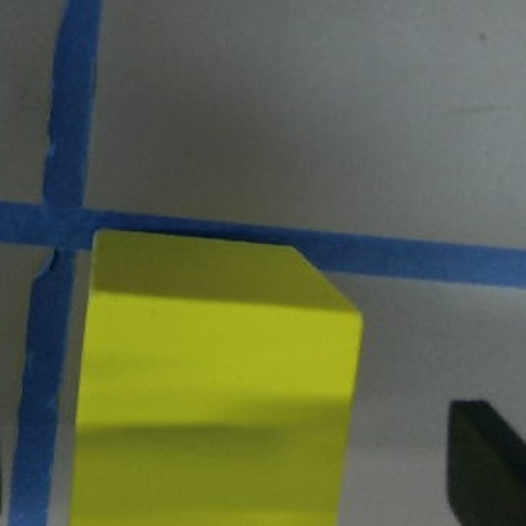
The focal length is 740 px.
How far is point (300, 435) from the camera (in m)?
0.134
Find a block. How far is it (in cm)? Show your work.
Pixel: (222, 345)
Edges: (81, 382), (349, 407)
Size in the image = √((349 − 81)² + (407 − 382)²) = 269 px
Actual size ≈ 4.9 cm
Depth = focal length × actual size ÷ size in the image = 740 × 4.9 ÷ 269 = 13.5 cm
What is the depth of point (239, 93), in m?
0.181
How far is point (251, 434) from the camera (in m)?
0.134
